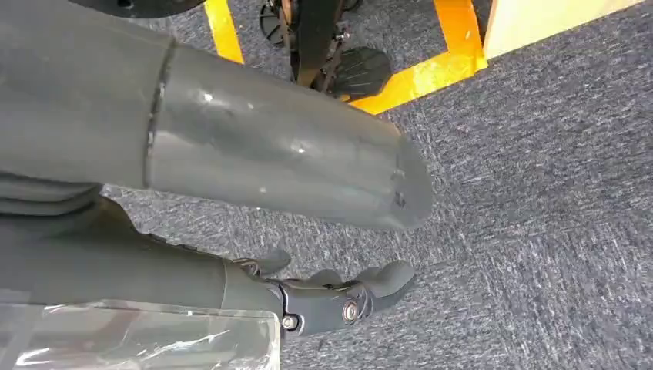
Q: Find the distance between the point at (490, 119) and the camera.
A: 56.9cm from the camera.
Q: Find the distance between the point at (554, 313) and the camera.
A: 53.6cm from the camera.
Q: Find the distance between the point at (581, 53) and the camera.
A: 52.5cm from the camera.
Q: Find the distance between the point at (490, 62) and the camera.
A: 56.9cm from the camera.
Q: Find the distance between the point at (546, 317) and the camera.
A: 53.9cm from the camera.
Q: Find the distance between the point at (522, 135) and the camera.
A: 55.3cm from the camera.
